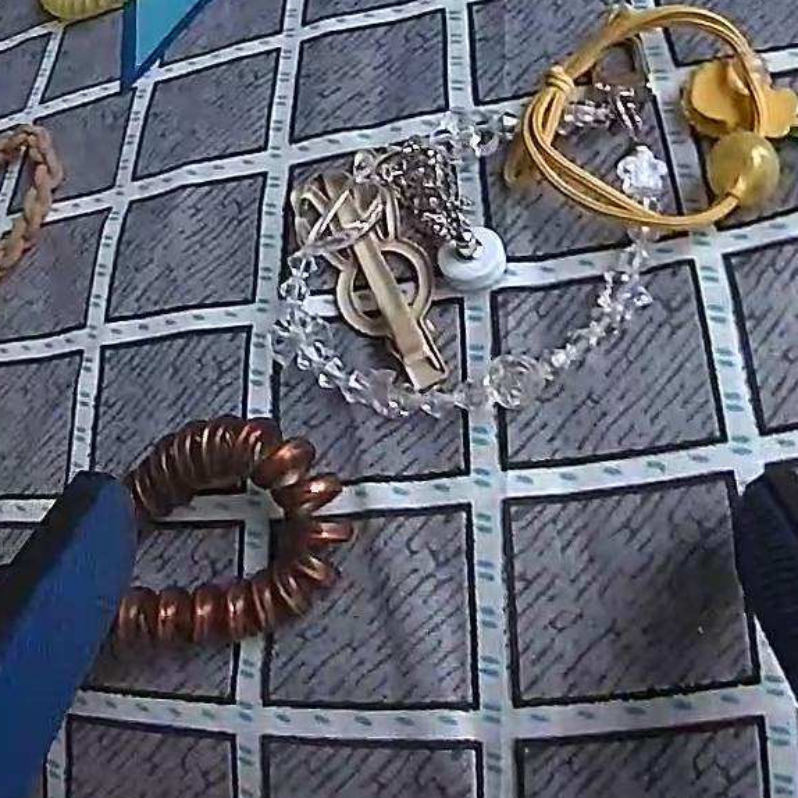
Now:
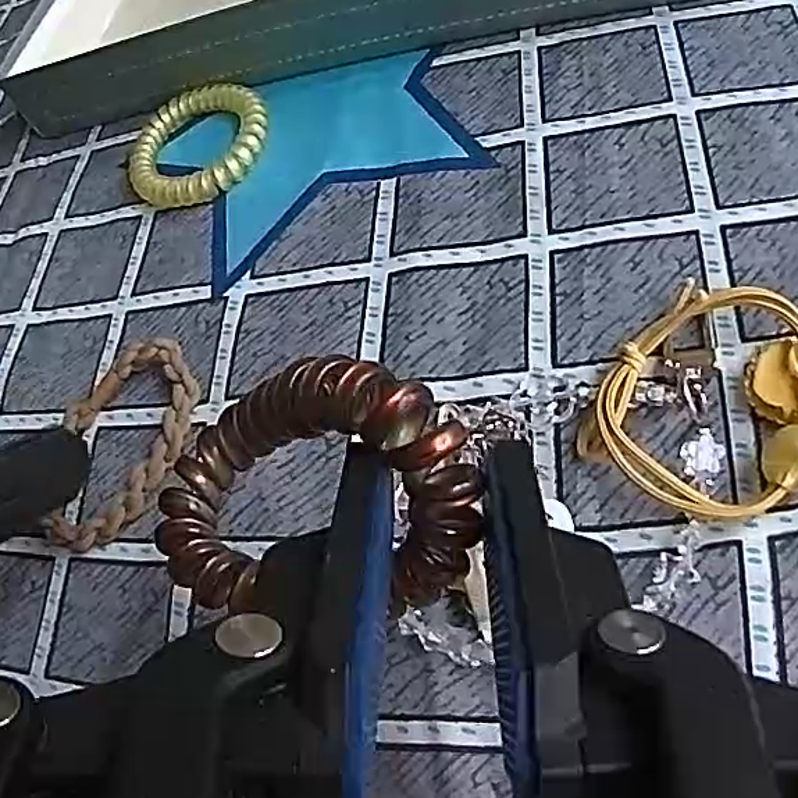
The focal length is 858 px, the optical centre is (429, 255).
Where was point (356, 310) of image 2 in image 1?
[267, 78]
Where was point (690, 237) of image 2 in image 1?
out of view
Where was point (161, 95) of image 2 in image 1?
out of view
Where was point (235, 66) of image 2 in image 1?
out of view
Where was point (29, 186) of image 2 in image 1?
out of view
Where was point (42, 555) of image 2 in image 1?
out of view
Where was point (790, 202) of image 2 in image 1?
out of view
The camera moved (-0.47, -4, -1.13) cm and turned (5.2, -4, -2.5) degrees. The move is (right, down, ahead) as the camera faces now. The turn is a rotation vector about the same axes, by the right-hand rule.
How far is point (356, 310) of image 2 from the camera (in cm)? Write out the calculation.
In image 1: (267, 78)
Lens distortion: small
With the camera's turn undone = (267, 78) rotated by (-5.2, 4, 2.5) degrees = (336, 154)
Shift in y = 154 - 310 = -156 px
Pixels from centre = 154 - 255 = -101 px
Depth = (focal length · move down - pixels from centre · move ahead) / shift = (858 · (-4) - (-101) · (-1.13)) / (-156) = (-3432 - 114.13) / (-156) = -3546.13 / (-156) = 22.7 cm
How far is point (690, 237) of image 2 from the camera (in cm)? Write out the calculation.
In image 1: out of view, so can't triangulate
Estimated depth ≈ 20.2 cm
